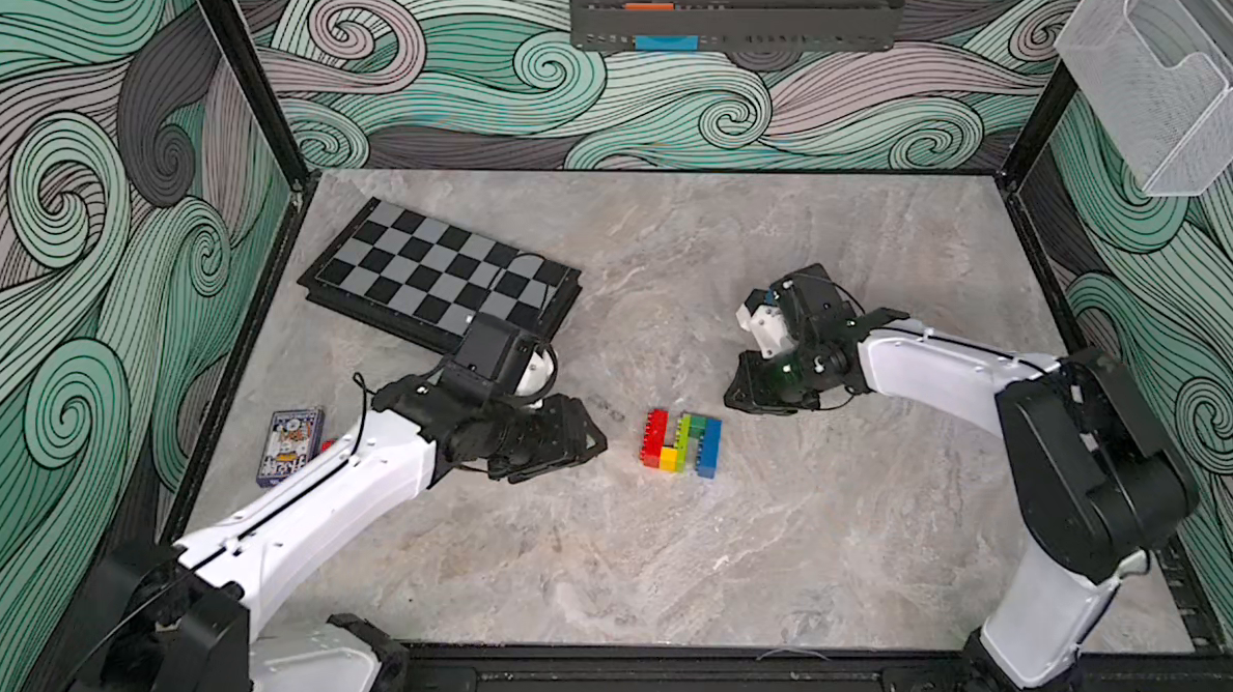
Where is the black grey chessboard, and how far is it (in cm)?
(411, 272), 106.4 cm
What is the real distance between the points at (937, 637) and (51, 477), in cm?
91.4
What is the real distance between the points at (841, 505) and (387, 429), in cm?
56.4
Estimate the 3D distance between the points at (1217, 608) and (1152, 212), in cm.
46.5
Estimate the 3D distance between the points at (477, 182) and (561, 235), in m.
0.18
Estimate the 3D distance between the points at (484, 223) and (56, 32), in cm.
57.9
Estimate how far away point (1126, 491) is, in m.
0.49
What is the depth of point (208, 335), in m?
1.03
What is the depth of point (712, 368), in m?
1.00
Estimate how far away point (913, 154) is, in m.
1.25
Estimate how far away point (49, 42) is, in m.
0.74
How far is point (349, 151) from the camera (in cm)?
125.1
